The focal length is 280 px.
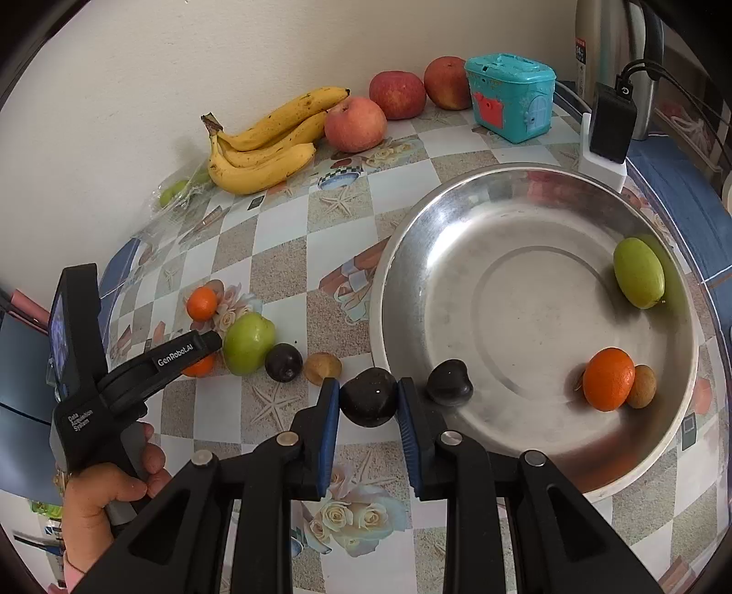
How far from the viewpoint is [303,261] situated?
247 millimetres

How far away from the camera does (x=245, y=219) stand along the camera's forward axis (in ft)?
1.010

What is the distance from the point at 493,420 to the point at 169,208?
468 millimetres

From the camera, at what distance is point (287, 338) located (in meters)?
0.222

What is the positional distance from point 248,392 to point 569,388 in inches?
9.45

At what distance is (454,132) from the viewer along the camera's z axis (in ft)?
0.852

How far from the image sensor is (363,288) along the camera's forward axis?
21.5 cm

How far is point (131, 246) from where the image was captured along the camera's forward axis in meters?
0.491

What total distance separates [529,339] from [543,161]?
0.191 m

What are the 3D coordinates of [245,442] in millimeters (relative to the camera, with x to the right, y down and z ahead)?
(-96, 104, 196)

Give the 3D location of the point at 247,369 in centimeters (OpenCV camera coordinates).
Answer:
(-9.1, 4.3, 20.2)

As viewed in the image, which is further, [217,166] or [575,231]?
[217,166]

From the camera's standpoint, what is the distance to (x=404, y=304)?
0.595ft

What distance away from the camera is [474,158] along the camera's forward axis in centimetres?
23.4

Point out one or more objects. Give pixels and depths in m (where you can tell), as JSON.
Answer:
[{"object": "dark plum", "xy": [368, 397], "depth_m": 0.111}, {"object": "small brown fruit", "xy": [642, 386]}, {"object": "charger", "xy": [610, 123]}, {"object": "green fruit", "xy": [638, 272]}, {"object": "mandarin", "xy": [608, 379]}, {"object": "steel bowl", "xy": [411, 237], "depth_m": 0.186}]

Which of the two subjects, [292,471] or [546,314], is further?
[546,314]

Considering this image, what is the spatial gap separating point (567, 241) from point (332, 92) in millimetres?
321

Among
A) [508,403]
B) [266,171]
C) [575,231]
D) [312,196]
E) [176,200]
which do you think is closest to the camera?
[508,403]
